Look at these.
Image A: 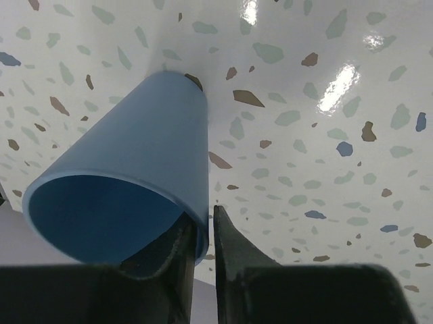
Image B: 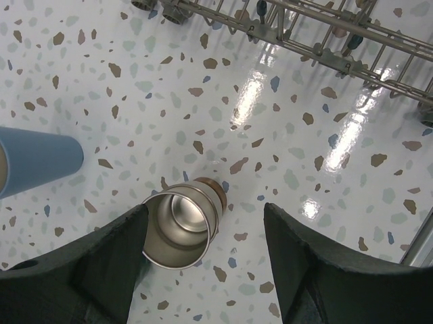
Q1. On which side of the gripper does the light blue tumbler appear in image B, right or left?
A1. left

